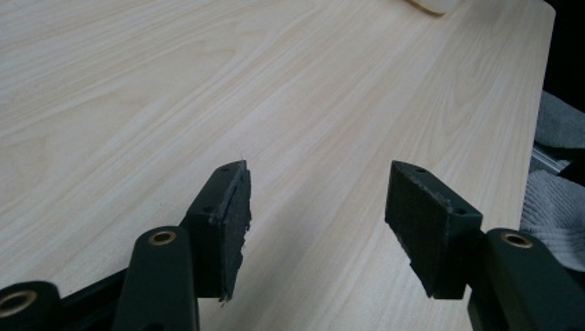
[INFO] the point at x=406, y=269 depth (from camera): 165 mm
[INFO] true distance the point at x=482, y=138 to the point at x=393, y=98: 79 mm
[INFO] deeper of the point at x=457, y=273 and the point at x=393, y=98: The point at x=393, y=98
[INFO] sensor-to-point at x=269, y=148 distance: 187 mm
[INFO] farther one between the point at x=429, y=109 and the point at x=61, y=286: The point at x=429, y=109
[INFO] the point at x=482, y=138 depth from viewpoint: 241 mm
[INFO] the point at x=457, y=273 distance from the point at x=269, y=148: 132 mm
